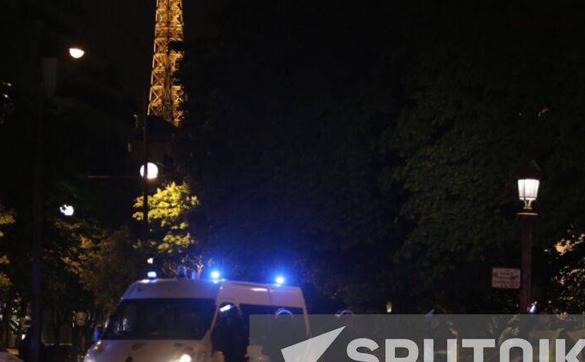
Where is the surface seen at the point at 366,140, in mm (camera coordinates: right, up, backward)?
(1797, 990, -40987)

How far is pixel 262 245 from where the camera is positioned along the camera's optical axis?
4398cm

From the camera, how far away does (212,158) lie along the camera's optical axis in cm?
4666

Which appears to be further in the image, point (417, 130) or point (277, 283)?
point (417, 130)

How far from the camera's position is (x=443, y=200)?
1525 inches

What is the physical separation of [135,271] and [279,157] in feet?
98.5

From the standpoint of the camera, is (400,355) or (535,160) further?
(400,355)

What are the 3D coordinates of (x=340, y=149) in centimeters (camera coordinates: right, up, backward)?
(115, 77, -4104)

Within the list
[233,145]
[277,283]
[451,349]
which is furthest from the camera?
[233,145]

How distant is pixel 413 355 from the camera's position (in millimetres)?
41085

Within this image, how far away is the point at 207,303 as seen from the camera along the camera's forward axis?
2662 cm

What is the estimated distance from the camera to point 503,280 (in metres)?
29.3

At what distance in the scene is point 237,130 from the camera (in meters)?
45.1

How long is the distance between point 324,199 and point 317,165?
87 centimetres

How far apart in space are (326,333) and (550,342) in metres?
11.0

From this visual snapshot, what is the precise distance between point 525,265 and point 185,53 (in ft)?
73.2

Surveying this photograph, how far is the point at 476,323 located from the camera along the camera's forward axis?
43257 millimetres

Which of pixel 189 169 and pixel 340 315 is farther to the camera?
pixel 189 169

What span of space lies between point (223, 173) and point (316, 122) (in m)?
4.85

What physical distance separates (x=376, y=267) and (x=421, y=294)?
1552 mm

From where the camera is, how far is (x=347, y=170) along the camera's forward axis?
135 feet

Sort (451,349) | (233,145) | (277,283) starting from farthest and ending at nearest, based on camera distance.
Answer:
(233,145) → (451,349) → (277,283)

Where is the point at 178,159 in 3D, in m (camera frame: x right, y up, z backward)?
(-3.40, 0.65, -50.74)
